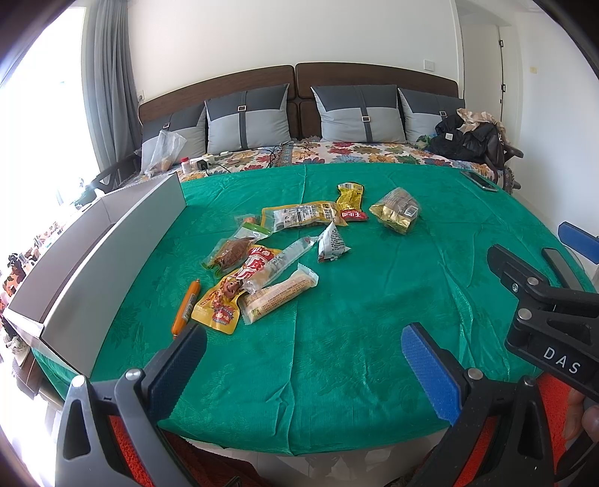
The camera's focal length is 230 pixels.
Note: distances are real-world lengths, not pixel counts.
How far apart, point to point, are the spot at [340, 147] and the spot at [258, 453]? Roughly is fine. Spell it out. One hundred thirty-five centimetres.
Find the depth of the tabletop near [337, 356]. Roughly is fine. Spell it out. Twenty-two centimetres.
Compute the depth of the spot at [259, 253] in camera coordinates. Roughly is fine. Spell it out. Thirty-three centimetres.
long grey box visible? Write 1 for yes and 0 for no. 1
